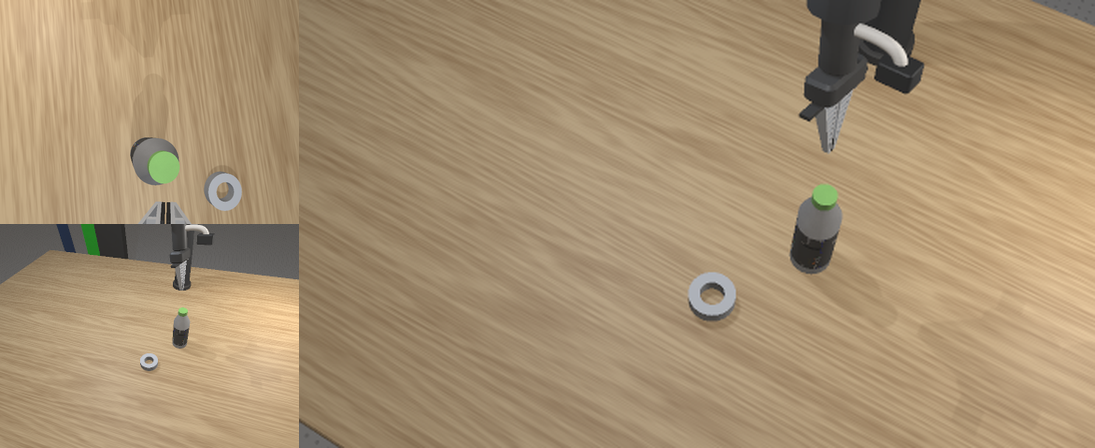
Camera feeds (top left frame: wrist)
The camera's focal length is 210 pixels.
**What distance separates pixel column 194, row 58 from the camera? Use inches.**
15in

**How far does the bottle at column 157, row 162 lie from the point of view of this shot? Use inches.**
8in

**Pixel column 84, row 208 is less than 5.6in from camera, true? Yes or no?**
No

